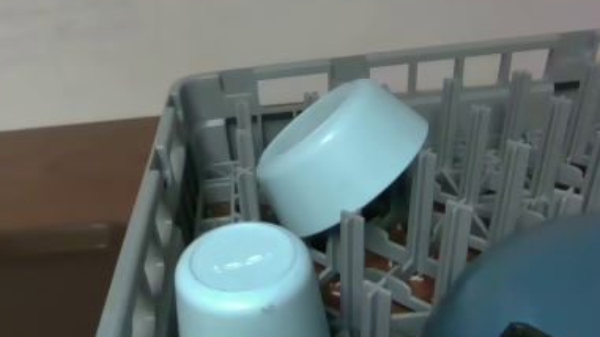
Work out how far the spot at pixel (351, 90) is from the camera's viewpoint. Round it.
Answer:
32 centimeters.
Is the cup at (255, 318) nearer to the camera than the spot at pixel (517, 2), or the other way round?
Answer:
The cup at (255, 318).
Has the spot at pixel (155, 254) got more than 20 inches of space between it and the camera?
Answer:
Nope.
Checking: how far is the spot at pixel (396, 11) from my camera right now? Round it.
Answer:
57 centimeters.
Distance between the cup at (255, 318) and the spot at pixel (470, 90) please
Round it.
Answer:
33 centimeters.
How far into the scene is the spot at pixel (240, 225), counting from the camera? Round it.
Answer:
23 centimeters.
